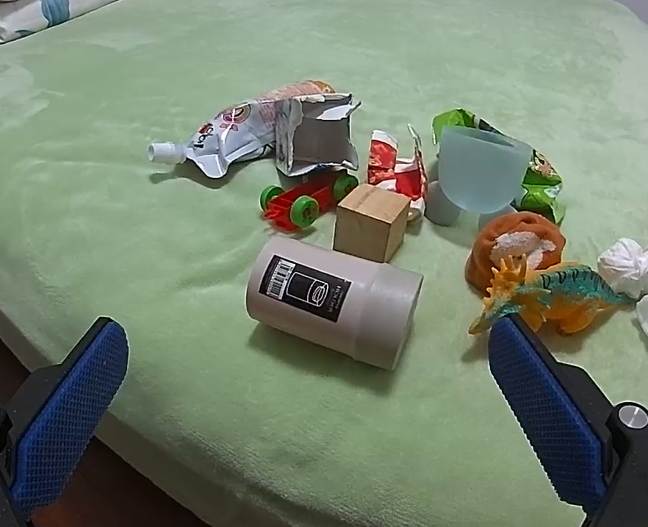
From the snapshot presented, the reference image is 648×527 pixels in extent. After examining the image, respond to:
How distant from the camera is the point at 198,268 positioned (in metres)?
0.292

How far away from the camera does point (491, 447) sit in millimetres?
208

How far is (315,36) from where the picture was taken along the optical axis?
693 mm

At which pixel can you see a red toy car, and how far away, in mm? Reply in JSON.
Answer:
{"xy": [307, 193], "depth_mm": 318}

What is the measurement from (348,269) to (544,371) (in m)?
0.132

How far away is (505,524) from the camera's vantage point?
0.179 m

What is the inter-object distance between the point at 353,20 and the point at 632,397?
799 millimetres

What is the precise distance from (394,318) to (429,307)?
0.080 m

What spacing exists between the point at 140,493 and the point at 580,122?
0.805m

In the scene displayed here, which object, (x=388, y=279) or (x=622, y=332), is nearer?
(x=388, y=279)

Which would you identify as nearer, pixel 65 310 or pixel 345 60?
pixel 65 310

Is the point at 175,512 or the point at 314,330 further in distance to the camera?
the point at 175,512

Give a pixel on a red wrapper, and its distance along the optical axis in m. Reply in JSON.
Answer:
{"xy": [390, 169], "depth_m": 0.320}

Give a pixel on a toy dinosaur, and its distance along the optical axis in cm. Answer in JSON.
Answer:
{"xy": [558, 294], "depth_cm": 21.3}

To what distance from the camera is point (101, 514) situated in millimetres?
550

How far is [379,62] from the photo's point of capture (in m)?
0.601

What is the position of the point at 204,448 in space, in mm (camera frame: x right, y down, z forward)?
(-63, 101, 224)

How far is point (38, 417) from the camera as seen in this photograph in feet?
0.230

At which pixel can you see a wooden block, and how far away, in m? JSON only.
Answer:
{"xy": [373, 221], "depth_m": 0.266}

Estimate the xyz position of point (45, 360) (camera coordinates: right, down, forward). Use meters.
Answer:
(-0.206, 0.078, 0.288)

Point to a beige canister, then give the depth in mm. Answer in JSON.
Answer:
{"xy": [331, 301], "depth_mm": 208}

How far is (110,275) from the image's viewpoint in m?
0.287

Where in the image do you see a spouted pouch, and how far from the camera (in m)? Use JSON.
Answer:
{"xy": [234, 141], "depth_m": 0.352}
